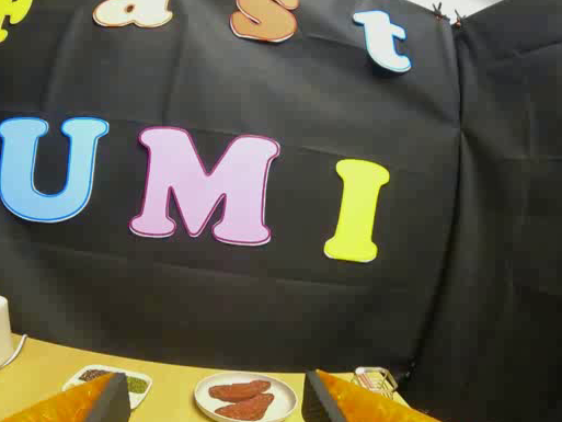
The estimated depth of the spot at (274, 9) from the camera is 91.4 centimetres.
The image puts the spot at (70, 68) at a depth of 77.6 centimetres.
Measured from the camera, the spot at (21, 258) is 73.9 centimetres away.
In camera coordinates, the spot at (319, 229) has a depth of 92.1 centimetres.
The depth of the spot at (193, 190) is 84.9 centimetres.
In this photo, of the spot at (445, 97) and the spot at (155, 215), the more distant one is the spot at (445, 97).
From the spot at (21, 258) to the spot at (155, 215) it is 38.8 centimetres.
